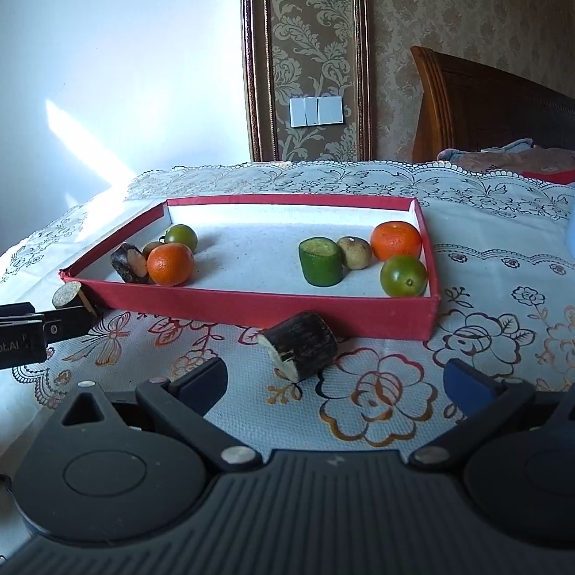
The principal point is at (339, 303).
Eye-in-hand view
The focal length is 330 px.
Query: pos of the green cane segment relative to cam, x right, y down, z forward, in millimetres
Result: (-10, -14, 245)
